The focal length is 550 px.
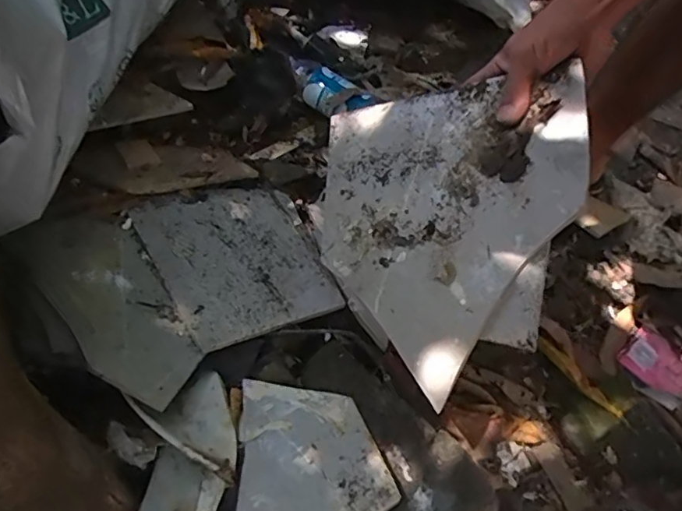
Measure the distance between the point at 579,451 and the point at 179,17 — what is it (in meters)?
0.973

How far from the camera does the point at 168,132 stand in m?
0.873

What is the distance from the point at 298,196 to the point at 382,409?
14.89 inches

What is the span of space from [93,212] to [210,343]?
255 millimetres

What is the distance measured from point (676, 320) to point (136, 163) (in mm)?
792

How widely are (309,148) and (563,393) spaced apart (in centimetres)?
52.0

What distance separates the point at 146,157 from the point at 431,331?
524 mm

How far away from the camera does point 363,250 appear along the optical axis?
0.592 metres

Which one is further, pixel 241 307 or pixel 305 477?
pixel 241 307

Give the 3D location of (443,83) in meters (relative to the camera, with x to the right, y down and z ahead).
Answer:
(0.179, -0.302, 0.973)

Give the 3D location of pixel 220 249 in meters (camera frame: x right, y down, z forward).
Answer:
(-0.159, -0.008, 0.713)

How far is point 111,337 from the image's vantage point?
58.1 centimetres

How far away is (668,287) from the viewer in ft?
2.743

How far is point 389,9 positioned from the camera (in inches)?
44.78

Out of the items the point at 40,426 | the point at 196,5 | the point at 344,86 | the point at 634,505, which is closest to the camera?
the point at 40,426

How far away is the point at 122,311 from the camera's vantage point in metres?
0.612

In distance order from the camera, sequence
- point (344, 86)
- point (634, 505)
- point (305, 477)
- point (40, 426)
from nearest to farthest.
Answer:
point (40, 426) → point (305, 477) → point (634, 505) → point (344, 86)

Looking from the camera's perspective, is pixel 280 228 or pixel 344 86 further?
pixel 344 86

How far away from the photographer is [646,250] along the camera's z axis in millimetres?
892

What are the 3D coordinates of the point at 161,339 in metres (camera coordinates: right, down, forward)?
(-0.197, 0.092, 0.598)

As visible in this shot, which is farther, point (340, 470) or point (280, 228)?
point (280, 228)

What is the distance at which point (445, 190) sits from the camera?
55.5 cm

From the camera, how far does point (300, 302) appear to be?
68.9 centimetres
